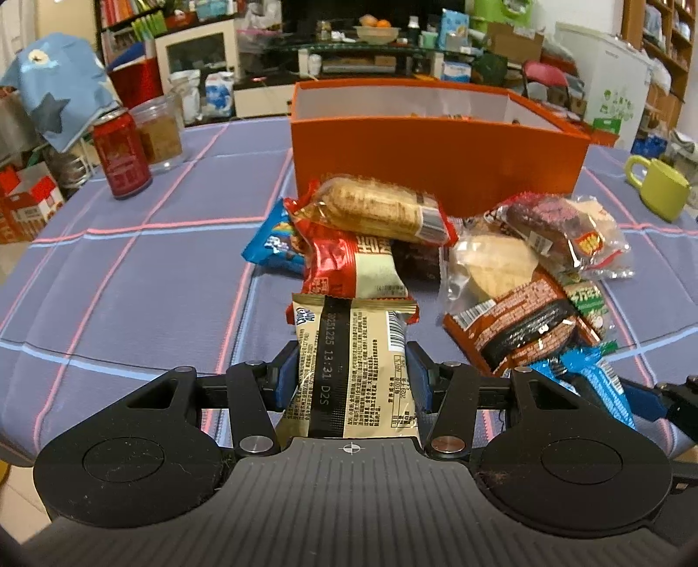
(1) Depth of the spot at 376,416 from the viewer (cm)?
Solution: Roughly 12.1 cm from the viewpoint.
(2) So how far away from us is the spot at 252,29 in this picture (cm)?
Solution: I'd say 125.2 cm.
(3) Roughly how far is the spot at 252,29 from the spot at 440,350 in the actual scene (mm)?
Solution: roughly 1767 mm
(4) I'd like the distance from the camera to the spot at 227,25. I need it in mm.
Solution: Its depth is about 1193 mm.
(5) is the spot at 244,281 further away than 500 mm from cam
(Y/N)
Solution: N
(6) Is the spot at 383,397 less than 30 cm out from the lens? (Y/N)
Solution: Y
